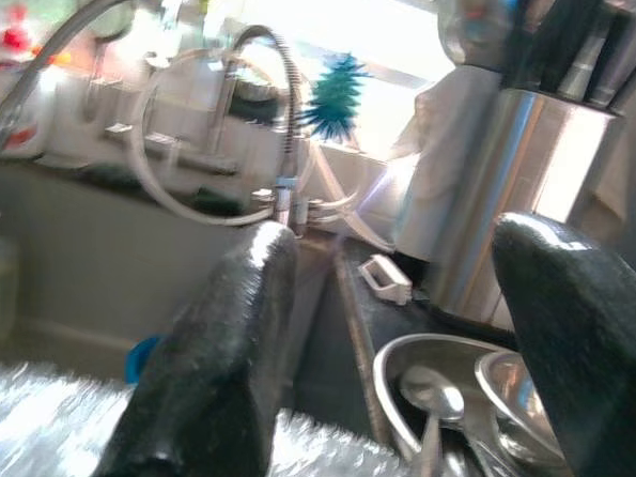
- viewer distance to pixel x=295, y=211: 42.0 cm
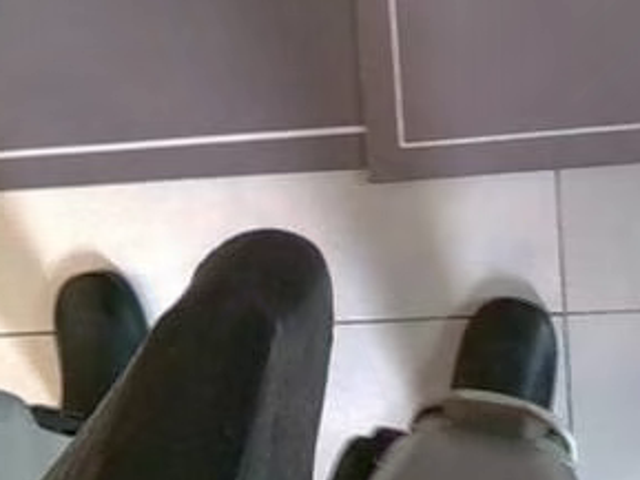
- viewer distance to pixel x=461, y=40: 58.9 cm
